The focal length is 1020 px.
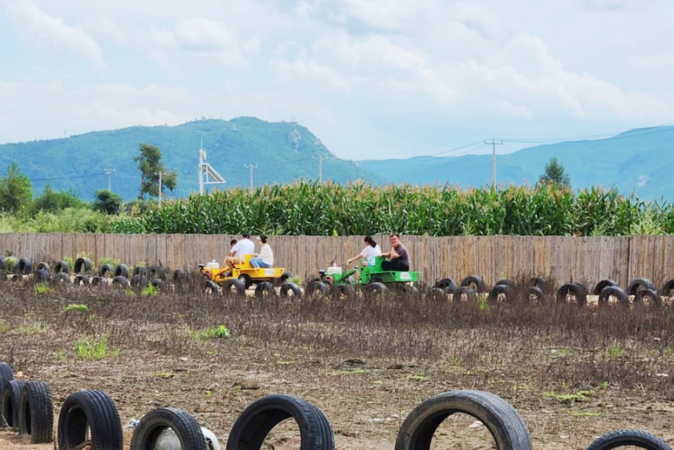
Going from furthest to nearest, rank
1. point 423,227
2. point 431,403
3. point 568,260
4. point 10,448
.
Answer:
point 423,227 > point 568,260 > point 10,448 > point 431,403

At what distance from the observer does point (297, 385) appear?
454 inches

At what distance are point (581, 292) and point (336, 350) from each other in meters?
9.07

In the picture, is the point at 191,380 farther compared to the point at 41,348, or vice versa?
the point at 41,348

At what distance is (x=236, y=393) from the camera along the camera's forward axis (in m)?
11.0

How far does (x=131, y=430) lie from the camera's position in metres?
8.93

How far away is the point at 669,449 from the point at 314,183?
31.2m

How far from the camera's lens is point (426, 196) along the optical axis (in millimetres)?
35146

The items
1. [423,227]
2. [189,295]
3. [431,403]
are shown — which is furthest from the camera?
[423,227]

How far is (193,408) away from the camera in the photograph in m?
10.2

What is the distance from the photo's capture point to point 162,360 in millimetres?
13669

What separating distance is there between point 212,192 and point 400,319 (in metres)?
24.3

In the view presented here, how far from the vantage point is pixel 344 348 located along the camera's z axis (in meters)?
14.7

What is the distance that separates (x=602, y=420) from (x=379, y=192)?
26.9m

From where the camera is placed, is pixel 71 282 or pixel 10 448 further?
pixel 71 282

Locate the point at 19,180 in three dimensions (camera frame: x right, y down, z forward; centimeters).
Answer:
(-2440, -337, 7831)

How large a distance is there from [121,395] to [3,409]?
1.72 m

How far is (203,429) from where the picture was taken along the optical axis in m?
8.12

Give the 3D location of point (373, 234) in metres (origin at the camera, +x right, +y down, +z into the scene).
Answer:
(1.24, 0.33, 34.21)

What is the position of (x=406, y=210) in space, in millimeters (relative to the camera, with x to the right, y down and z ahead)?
(2378, -508, 34742)

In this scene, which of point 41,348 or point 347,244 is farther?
point 347,244

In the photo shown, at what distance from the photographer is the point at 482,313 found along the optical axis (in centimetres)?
1903

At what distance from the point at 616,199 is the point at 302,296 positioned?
1384 centimetres
